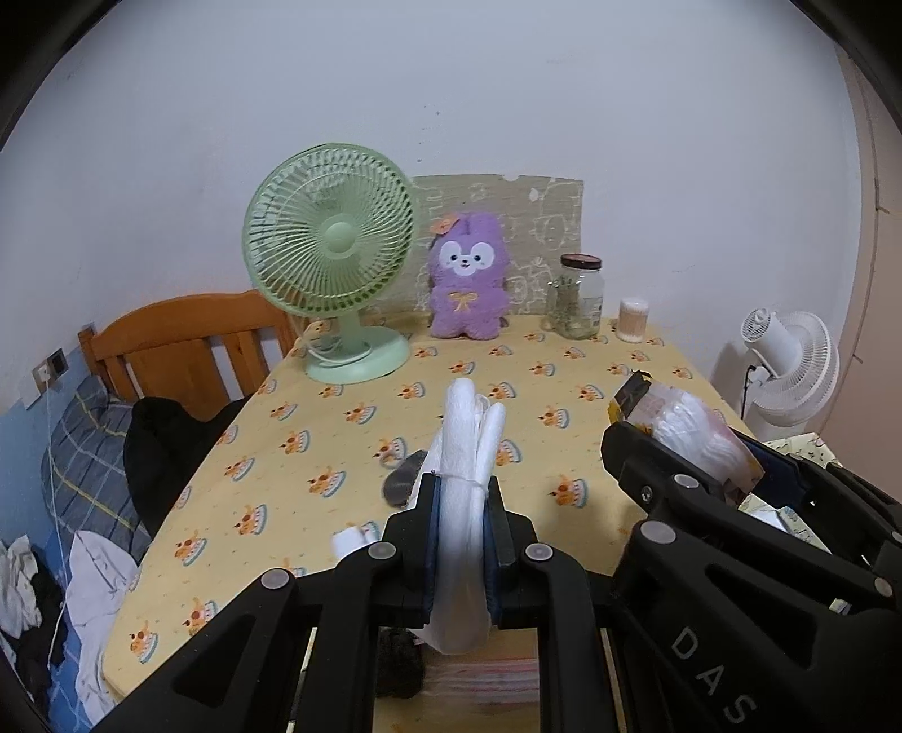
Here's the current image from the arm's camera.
> For my lab report, what is the width of the purple plush toy at [468, 255]? (Unit: millimeters)
Around 122 mm, I'd say.
> Quick check: how far is the purple plush toy at [468, 255] from the green desk fan at [327, 235]? (Unit: millimeters)
Roughly 269 mm in a straight line.
> Which one is more in the foreground, the purple plush toy at [468, 255] or the green desk fan at [327, 235]?
The green desk fan is closer to the camera.
